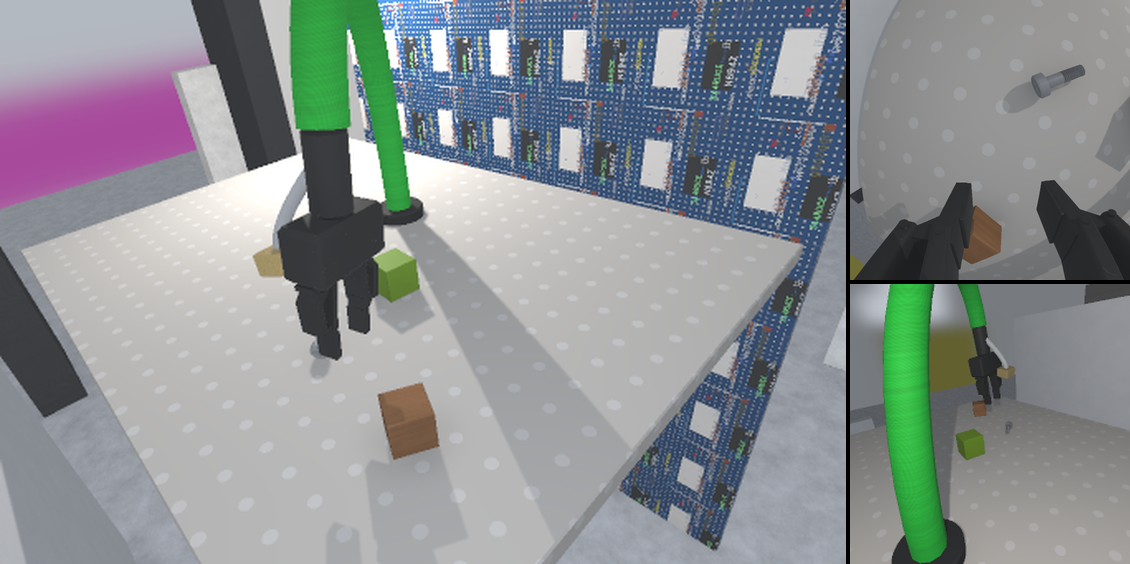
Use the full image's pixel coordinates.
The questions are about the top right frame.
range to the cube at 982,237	13 cm
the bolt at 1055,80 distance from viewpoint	12 cm
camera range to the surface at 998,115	15 cm
